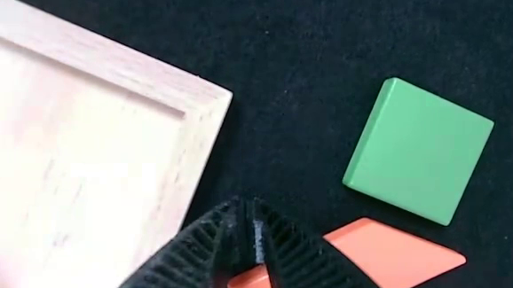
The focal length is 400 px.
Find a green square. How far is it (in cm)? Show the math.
Location: (421, 144)
Endpoints: (364, 128), (470, 175)
Span in the image = √((470 − 364)² + (175 − 128)²) = 116 px
Physical span ≈ 3.7 cm
Depth = focal length × physical span ÷ span in the image = 400 × 3.7 ÷ 116 = 12.8 cm
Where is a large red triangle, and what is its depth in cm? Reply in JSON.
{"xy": [397, 260], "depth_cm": 12.7}
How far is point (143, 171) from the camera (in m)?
0.12
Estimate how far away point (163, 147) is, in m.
0.12
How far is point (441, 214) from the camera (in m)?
0.13
